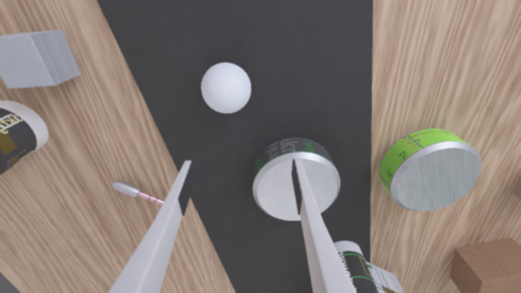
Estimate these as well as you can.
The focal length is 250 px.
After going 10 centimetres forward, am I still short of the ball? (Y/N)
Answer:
N
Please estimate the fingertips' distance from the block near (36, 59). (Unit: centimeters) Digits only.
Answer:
16.6
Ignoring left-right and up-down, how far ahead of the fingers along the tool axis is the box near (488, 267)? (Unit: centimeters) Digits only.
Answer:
4.7
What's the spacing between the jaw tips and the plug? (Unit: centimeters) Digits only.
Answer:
16.9
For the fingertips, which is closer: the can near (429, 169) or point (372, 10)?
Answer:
point (372, 10)
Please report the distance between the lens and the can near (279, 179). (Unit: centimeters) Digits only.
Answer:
23.2
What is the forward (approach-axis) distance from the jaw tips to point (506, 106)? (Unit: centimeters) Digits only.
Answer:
9.2
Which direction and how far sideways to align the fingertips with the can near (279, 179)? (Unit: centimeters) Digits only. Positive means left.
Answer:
-2.9
